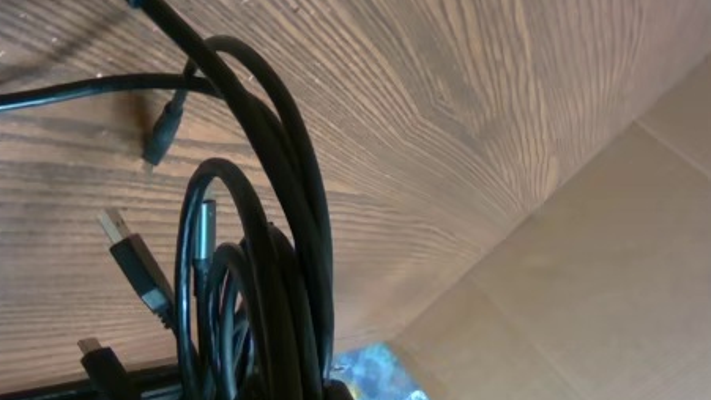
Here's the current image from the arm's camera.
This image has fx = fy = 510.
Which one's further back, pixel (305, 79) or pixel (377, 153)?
pixel (377, 153)

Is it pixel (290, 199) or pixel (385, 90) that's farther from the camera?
pixel (385, 90)

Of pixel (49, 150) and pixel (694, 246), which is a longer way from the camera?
pixel (694, 246)

